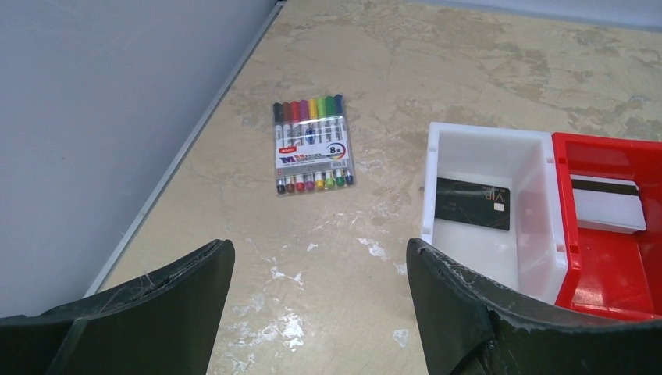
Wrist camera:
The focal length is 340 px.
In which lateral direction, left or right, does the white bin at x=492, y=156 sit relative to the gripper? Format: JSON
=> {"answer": "right"}
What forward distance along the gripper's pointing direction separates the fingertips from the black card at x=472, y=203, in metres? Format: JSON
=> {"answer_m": 0.167}
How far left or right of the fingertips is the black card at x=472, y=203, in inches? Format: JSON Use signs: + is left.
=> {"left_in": -6.5}
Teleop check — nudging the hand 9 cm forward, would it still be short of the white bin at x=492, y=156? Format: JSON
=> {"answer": true}
